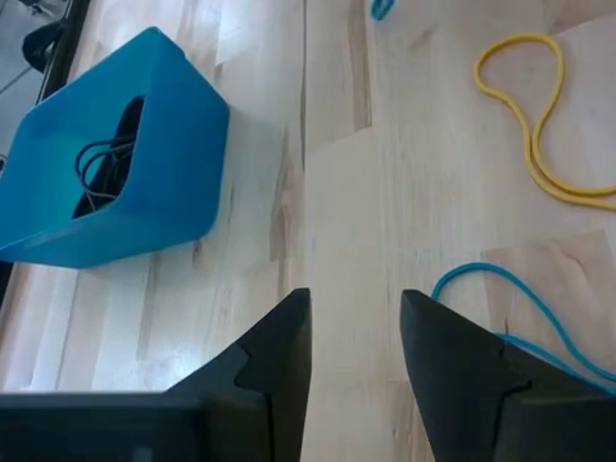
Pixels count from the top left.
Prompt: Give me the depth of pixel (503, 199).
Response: 16.8 cm

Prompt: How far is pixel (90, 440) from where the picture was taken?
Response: 3.6 cm

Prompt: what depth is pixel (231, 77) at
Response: 31.3 cm

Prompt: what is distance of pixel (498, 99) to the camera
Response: 18.4 cm

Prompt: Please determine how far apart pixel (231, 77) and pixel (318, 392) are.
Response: 23.4 cm

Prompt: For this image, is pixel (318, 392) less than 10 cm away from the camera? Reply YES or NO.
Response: NO

